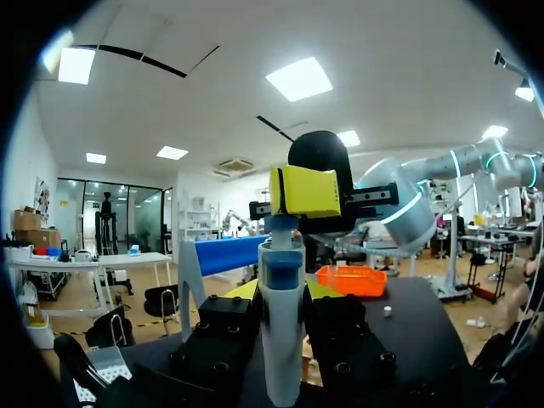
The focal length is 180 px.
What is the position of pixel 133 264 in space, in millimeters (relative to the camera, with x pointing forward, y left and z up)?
(1164, 1321, -466)

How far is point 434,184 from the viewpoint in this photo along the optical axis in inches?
68.06

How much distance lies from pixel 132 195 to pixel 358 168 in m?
6.79

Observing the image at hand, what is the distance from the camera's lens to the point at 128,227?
3965 millimetres

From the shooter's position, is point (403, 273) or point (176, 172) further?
point (176, 172)

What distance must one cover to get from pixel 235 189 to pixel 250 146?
2870mm

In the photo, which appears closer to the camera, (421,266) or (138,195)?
(421,266)

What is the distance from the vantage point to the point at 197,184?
4.86 m

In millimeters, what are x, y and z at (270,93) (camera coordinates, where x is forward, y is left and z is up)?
(1876, 123, 1479)

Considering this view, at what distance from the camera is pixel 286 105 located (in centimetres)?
216.8

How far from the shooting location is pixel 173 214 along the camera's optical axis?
4432mm

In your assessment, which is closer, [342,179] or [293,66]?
[342,179]

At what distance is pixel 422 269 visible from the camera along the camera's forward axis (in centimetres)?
270.6

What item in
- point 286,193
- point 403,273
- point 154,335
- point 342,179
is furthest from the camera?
point 403,273

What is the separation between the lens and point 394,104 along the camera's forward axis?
186.1 centimetres

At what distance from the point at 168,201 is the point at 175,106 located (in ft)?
13.75

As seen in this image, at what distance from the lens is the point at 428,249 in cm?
352.8

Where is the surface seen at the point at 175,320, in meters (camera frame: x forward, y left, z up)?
(1.485, 1.165, -1.200)

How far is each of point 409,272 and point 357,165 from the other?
2988 millimetres

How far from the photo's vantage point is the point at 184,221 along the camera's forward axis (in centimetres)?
426.3

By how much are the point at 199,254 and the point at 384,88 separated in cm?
254.3

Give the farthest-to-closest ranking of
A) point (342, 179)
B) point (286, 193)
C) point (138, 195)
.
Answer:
point (138, 195) → point (342, 179) → point (286, 193)

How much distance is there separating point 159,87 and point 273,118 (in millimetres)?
1718
